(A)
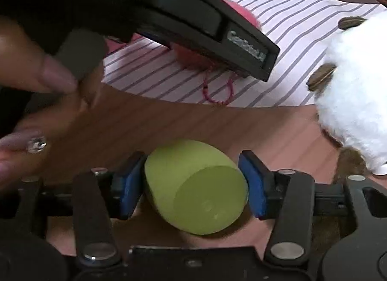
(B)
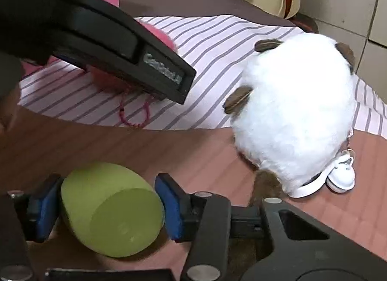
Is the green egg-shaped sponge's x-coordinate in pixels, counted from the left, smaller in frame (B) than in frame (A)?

Yes.

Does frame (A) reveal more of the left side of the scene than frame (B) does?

Yes.

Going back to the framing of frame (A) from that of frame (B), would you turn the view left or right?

Left.

